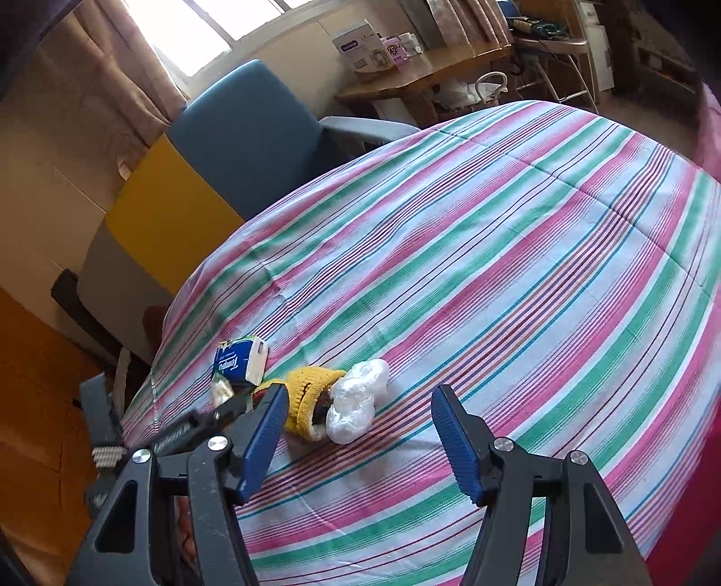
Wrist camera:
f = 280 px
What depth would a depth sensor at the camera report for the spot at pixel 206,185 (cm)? 68.0
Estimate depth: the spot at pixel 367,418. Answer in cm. 17.2
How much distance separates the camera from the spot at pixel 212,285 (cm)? 36.6
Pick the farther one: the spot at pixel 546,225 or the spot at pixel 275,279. spot at pixel 275,279
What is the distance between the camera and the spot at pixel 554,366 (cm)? 15.0
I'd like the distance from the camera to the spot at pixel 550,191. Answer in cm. 21.2
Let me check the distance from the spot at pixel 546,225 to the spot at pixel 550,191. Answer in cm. 5.2
